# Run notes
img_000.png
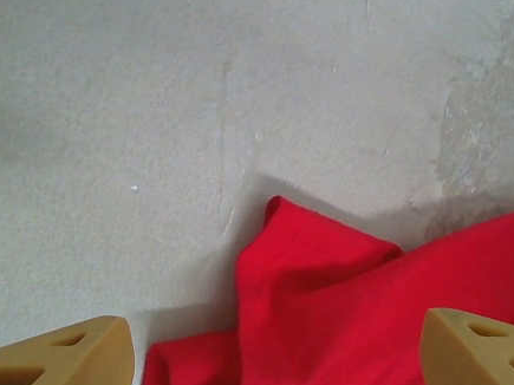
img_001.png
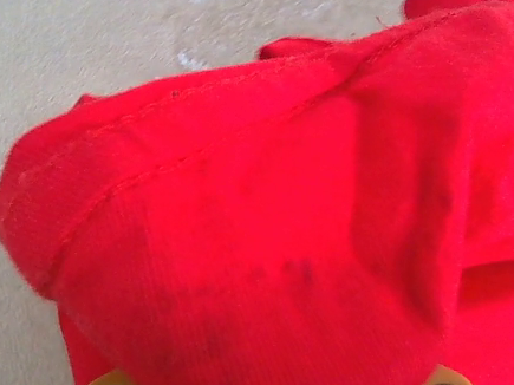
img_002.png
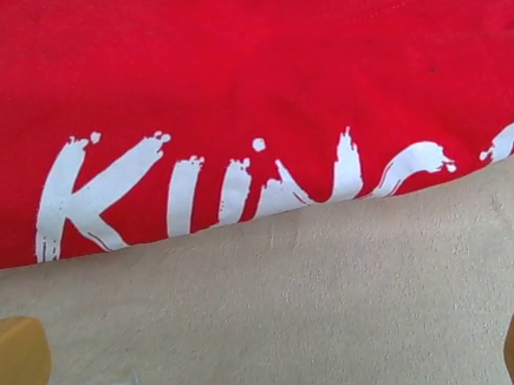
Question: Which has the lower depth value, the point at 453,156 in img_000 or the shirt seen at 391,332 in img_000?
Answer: the shirt seen at 391,332 in img_000

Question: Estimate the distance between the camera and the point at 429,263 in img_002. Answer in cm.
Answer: around 17.1 centimeters

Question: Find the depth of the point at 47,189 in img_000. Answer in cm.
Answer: around 13.8 centimeters

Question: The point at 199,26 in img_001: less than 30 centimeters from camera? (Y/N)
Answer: Y

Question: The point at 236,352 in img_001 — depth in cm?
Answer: around 6.2 centimeters

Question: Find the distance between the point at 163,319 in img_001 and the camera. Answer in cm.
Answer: around 6.3 centimeters

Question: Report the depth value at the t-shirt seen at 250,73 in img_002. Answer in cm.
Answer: around 17.7 centimeters

